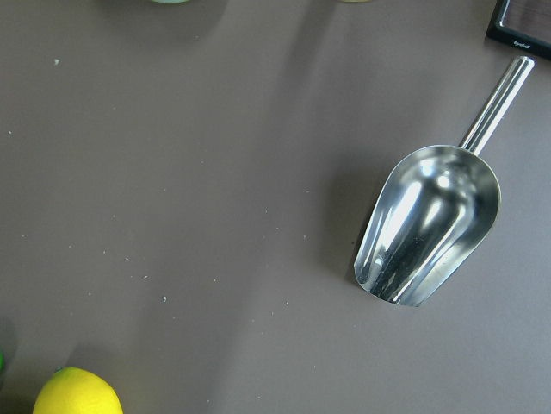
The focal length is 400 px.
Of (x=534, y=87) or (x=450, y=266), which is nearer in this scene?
(x=450, y=266)

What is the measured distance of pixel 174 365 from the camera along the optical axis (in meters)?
0.362

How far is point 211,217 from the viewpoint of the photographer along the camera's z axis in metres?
0.376

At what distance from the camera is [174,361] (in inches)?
14.27

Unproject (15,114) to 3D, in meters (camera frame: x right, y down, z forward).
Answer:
(-0.254, -0.089, 0.387)

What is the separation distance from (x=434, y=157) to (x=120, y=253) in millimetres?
295

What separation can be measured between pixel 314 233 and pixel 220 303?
108 mm

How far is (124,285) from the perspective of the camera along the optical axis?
1.213 feet

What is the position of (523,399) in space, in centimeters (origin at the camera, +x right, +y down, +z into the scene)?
(22.3, 17.5, 35.7)

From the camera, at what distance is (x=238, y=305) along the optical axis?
36.7 cm

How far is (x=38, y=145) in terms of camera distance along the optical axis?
38.4cm

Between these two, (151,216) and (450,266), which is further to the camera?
(151,216)

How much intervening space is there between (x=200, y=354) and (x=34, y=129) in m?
0.268

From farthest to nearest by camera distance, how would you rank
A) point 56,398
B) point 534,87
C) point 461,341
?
point 534,87 > point 461,341 > point 56,398

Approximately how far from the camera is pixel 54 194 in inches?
14.91

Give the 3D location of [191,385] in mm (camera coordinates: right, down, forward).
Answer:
(-77, 162, 360)

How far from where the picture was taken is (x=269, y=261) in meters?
0.371

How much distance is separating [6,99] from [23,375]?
0.263 metres

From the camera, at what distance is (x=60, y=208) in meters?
0.377

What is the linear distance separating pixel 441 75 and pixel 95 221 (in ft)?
1.185

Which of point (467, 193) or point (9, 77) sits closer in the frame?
point (467, 193)

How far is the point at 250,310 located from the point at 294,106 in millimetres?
199

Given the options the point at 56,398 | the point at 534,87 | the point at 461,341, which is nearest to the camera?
the point at 56,398
